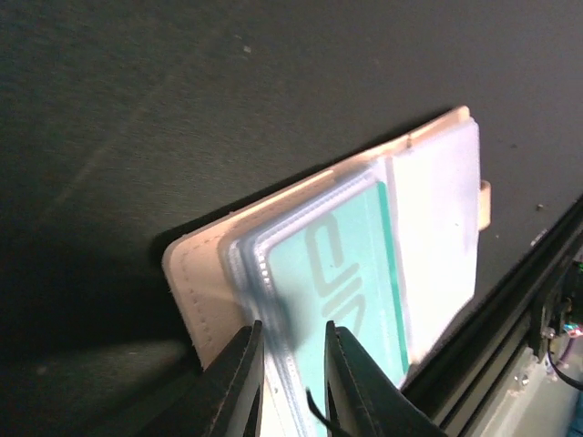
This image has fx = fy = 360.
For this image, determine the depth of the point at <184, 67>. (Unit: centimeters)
Its depth is about 8.1 cm.
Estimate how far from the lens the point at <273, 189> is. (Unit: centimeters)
10.3 cm or so.
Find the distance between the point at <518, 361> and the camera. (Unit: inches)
Estimated at 12.1 in.
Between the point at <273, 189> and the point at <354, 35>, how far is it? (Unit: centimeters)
Around 6.0 cm.
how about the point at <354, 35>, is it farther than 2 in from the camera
yes
